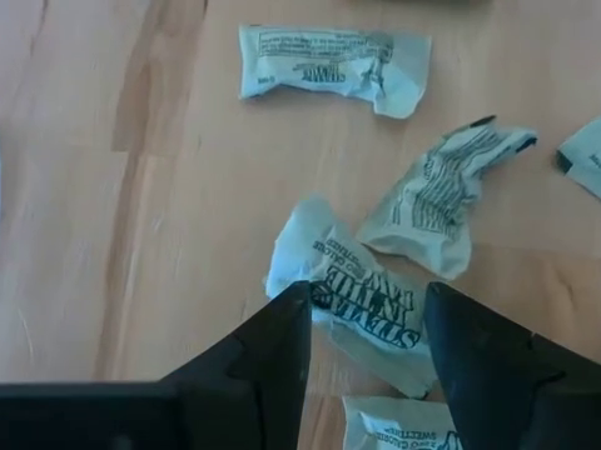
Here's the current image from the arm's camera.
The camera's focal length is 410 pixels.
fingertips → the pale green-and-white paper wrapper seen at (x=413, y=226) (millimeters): 24
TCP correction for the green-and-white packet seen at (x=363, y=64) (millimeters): 1 left, 60 up
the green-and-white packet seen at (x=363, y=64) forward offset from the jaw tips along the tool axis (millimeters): 31
